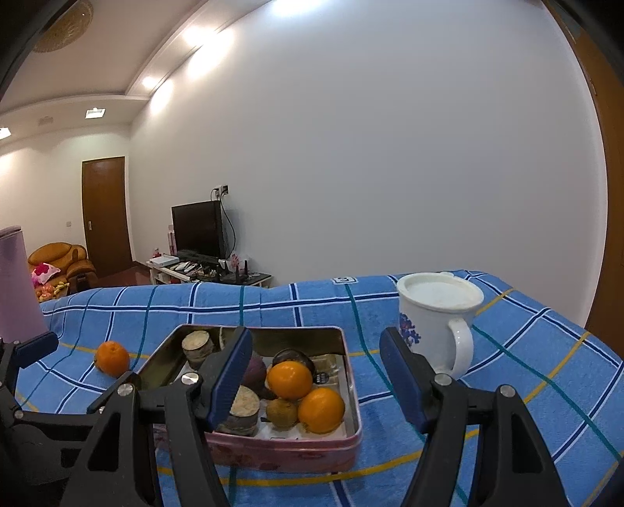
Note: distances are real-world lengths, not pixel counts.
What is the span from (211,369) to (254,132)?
1.753 m

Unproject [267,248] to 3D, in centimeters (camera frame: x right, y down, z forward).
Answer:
(-33.0, -13.9, 163.2)

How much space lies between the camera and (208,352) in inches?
9.70

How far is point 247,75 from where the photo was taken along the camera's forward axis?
1.366m

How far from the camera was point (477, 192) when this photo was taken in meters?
0.881

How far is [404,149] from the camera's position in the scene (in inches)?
39.89

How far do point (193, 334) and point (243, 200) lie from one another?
1556 millimetres

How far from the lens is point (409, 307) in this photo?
22.4 centimetres

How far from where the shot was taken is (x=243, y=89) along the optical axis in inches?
55.68

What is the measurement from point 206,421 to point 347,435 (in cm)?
15.2

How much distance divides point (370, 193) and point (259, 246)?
2.853ft

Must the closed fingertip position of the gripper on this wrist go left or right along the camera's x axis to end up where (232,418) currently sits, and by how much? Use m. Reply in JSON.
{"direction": "left", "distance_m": 0.064}

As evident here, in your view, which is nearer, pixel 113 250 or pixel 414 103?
pixel 414 103

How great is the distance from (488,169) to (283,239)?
1.267 metres

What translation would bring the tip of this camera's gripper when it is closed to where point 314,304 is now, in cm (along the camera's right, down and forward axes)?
(-0.2, 1.2, 19.6)

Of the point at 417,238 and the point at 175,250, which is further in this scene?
the point at 175,250

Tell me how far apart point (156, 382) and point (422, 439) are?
0.265m

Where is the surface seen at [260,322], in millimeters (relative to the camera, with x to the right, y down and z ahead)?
(-72, 72, 308)

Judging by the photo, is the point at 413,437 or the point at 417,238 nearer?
the point at 413,437

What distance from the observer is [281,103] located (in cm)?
128.9

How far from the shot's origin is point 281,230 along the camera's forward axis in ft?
5.034

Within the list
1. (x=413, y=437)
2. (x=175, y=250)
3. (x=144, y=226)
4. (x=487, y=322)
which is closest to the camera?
(x=413, y=437)

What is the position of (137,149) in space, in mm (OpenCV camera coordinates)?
(-2920, -1956, 2747)

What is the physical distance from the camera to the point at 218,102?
62.01 inches

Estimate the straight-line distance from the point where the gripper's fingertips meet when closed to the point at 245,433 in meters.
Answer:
0.114

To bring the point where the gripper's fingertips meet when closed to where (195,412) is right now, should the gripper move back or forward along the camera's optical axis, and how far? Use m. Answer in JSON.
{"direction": "back", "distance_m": 0.068}

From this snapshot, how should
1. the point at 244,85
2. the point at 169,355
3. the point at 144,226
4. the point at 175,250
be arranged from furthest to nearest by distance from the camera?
the point at 144,226
the point at 175,250
the point at 244,85
the point at 169,355
